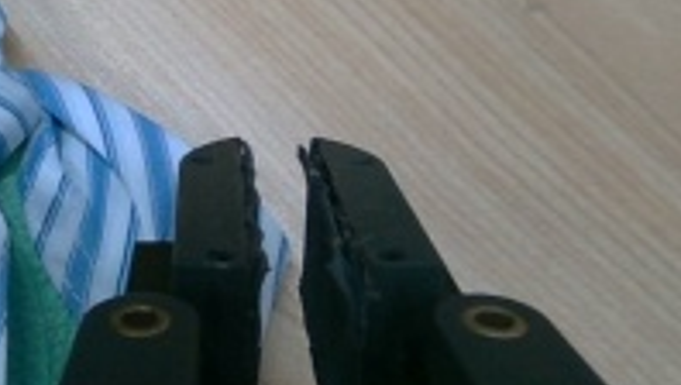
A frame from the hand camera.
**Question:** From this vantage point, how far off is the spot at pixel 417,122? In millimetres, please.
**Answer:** 157 mm

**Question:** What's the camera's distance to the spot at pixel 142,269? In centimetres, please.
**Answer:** 8.0 cm

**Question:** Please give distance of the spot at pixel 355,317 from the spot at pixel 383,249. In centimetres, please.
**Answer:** 0.7 cm

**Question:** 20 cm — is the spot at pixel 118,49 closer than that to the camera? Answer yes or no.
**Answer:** yes

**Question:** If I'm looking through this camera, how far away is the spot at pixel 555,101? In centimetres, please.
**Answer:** 16.1 cm

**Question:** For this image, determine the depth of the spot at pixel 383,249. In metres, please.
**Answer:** 0.077 m

